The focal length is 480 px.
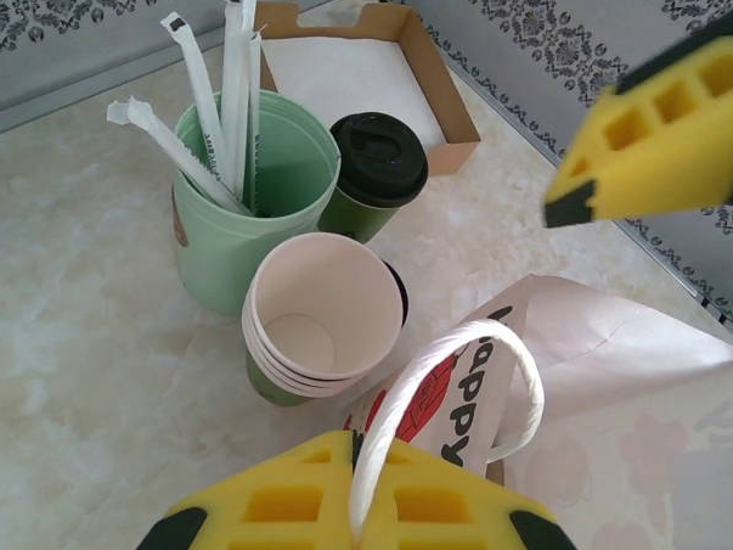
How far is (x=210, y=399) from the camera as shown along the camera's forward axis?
0.375 meters

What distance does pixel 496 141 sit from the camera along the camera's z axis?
2.018 ft

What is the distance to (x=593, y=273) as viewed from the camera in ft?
1.865

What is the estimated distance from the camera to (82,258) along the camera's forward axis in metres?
0.390

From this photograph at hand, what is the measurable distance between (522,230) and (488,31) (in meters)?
0.312

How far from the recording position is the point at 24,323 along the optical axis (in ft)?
1.168

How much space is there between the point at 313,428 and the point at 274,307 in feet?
0.384

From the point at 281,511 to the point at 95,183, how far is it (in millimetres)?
436

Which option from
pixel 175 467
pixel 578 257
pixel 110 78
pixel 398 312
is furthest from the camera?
pixel 578 257

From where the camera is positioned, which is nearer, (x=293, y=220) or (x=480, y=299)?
(x=293, y=220)

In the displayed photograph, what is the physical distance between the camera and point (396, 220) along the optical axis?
510mm

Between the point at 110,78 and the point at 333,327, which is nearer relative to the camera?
the point at 333,327

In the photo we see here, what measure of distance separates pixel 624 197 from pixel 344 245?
0.573 feet

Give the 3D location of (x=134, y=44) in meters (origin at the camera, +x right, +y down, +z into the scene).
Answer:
(-0.248, -0.246, 0.504)

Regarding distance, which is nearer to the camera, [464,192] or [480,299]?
[480,299]

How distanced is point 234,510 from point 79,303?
0.377m

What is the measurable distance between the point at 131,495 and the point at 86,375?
0.096 m

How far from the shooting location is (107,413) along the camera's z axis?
348 mm

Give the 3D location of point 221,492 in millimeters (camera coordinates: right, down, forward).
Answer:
(-21, 31, 67)

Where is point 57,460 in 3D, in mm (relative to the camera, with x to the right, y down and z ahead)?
(-217, 130, 325)

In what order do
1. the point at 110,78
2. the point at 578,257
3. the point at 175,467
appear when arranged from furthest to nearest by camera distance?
the point at 578,257 > the point at 110,78 > the point at 175,467

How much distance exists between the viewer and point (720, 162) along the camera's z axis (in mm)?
133

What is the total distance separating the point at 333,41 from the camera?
581 millimetres
